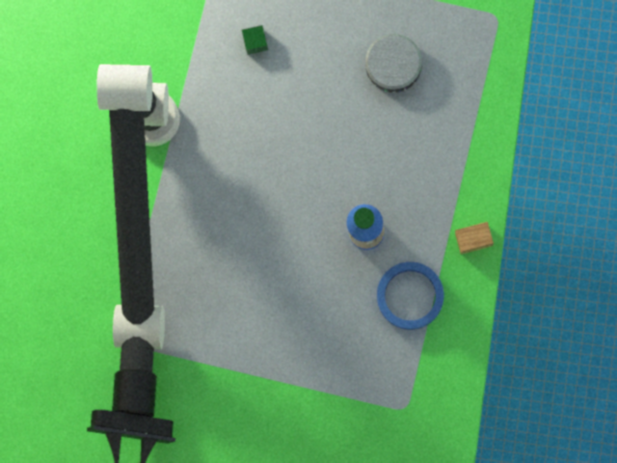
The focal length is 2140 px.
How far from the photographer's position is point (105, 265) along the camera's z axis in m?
3.234

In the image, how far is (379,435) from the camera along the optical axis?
3.178m

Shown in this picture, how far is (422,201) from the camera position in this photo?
126.84 inches

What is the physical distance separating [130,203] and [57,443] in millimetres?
418

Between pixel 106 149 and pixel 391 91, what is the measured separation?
442 millimetres

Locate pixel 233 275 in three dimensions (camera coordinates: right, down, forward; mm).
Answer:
(-112, 66, 3221)

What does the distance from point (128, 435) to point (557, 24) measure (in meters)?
1.296

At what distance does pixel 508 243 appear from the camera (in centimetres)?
389.5

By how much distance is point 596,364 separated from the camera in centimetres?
385.7

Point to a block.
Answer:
(473, 237)

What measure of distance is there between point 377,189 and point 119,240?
0.415m

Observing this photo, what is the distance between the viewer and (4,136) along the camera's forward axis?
3269 millimetres

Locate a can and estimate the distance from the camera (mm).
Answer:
[393, 63], 3217 mm

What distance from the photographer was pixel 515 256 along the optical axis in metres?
3.891

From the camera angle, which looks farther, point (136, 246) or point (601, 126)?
point (601, 126)

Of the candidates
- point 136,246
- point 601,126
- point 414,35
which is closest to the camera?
point 136,246

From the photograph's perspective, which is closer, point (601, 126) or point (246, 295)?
point (246, 295)

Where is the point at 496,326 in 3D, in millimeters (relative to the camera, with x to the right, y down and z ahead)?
(341, 172, 3876)

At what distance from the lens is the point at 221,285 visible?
10.565ft
